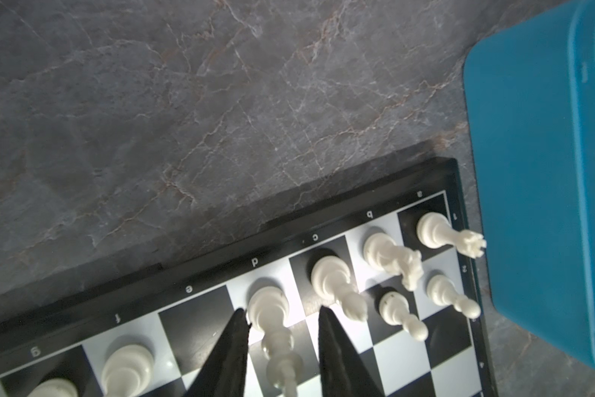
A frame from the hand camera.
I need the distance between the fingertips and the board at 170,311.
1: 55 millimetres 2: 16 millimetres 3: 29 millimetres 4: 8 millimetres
1
